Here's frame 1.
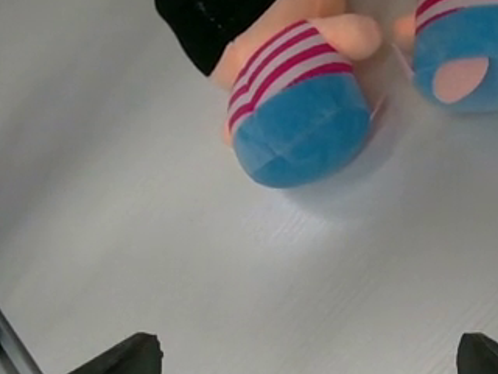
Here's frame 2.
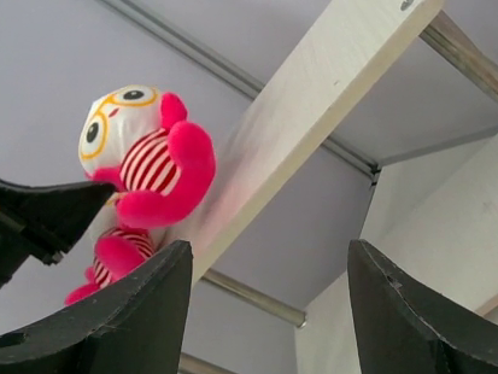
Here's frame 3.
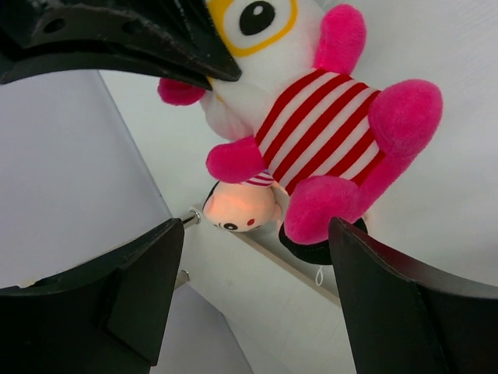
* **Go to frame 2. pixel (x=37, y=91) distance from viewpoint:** 741 mm.
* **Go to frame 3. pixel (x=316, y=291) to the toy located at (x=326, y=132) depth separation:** 285 mm.
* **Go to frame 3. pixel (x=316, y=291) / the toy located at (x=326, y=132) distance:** 346 mm.
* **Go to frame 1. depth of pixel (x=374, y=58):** 401 mm.
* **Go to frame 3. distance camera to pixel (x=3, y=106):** 598 mm.
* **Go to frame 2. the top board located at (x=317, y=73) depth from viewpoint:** 424 mm.
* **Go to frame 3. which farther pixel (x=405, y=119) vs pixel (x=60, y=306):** Pixel (x=405, y=119).
